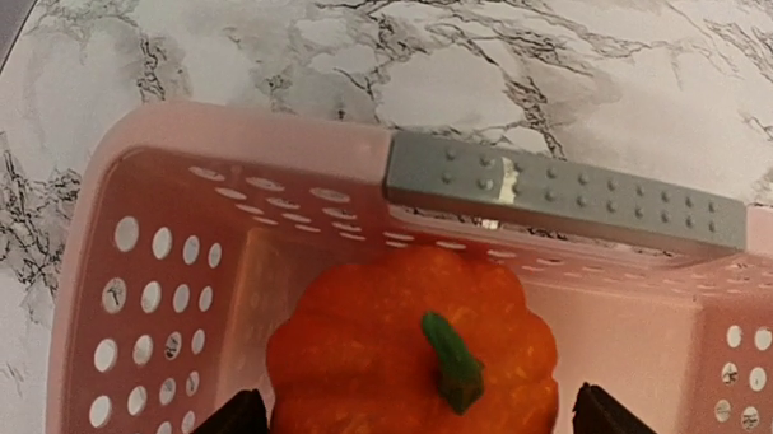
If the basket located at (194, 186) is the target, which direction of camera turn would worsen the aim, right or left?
right
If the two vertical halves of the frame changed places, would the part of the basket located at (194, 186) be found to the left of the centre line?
no
